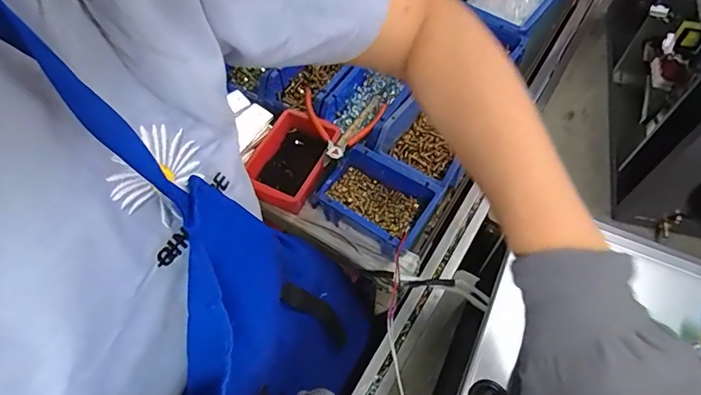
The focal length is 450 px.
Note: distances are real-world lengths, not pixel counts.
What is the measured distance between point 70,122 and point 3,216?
4.2 centimetres

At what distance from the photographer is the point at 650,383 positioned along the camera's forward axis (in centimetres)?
20.4

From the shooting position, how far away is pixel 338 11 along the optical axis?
26.8 centimetres

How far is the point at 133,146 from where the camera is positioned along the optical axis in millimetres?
189

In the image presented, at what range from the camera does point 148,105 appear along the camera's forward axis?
0.21 meters

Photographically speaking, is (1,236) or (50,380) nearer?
(1,236)

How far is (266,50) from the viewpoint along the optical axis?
0.26 metres

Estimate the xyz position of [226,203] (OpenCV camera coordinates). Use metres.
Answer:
(-0.068, 0.003, 0.249)

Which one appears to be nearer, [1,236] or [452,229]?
[1,236]

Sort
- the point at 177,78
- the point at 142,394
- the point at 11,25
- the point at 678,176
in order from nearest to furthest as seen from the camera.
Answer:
the point at 11,25, the point at 177,78, the point at 142,394, the point at 678,176

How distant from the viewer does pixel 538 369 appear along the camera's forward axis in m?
0.23

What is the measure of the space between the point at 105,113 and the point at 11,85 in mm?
31

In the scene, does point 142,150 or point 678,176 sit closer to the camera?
point 142,150

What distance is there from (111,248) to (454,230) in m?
0.55

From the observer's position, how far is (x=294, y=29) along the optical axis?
26.2cm

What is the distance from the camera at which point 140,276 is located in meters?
0.22

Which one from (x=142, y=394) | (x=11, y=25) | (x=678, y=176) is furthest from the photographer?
(x=678, y=176)

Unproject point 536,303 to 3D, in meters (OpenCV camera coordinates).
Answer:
(0.102, 0.058, 0.249)

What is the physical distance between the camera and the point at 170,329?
25.1 centimetres

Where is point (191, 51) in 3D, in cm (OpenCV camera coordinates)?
(-7.8, -7.1, 22.2)

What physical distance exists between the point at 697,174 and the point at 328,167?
469 mm

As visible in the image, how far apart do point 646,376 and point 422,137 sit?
20.71 inches

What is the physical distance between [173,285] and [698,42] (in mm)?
695
